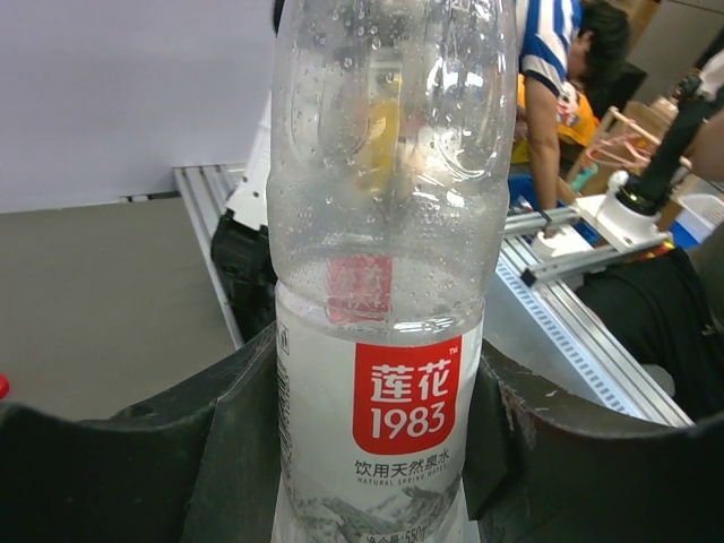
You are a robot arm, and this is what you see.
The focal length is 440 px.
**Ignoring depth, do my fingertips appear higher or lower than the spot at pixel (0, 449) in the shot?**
In the shot, the fingertips appear higher than the spot at pixel (0, 449).

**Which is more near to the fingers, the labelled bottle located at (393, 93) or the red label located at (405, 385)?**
Closer one's the red label.

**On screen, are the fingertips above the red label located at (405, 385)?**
Yes.

